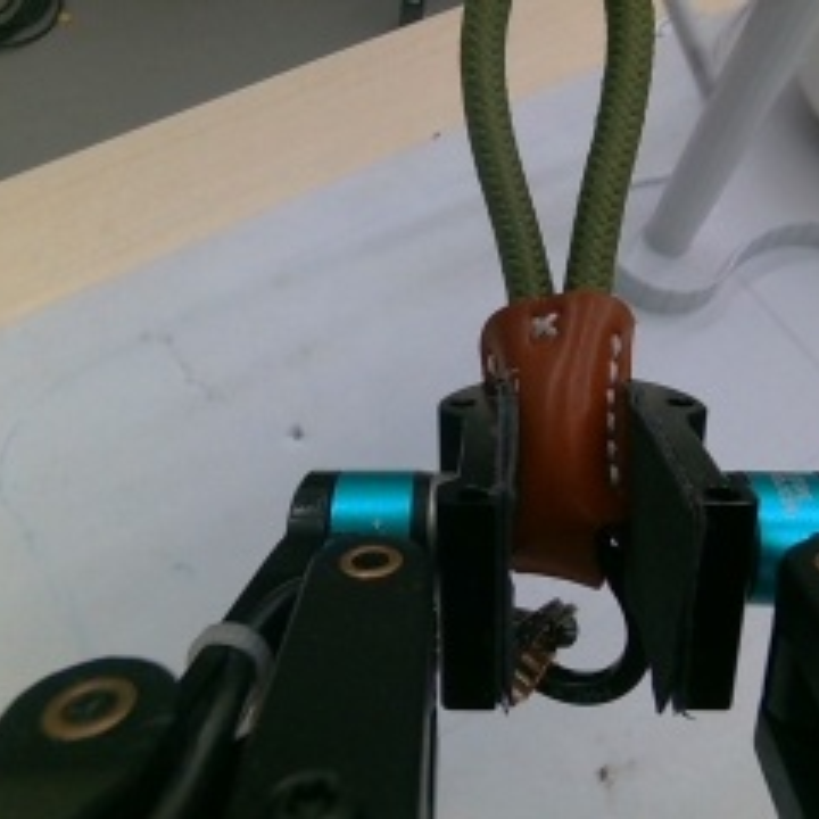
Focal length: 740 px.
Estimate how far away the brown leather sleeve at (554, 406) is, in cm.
10.5
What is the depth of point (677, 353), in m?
0.298
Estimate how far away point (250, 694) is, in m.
0.063
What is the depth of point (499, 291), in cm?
29.9
